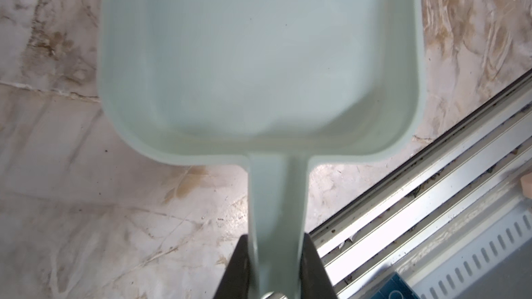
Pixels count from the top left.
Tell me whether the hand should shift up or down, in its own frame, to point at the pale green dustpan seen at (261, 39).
up

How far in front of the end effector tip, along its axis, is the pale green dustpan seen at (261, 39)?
roughly 4.8 cm

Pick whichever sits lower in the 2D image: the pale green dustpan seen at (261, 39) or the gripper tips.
the gripper tips

